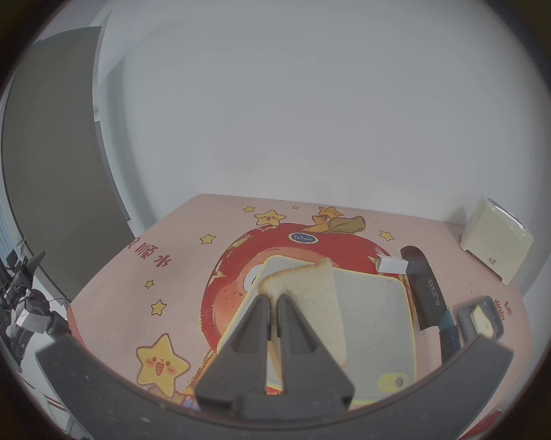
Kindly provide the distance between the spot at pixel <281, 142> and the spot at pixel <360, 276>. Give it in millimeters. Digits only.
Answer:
384
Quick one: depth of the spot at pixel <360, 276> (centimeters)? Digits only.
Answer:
23.3
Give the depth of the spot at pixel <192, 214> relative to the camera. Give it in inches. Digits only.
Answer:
17.0
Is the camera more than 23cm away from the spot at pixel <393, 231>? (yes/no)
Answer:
yes
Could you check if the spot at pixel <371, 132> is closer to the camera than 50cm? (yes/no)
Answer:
yes
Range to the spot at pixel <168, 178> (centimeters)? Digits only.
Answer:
57.6
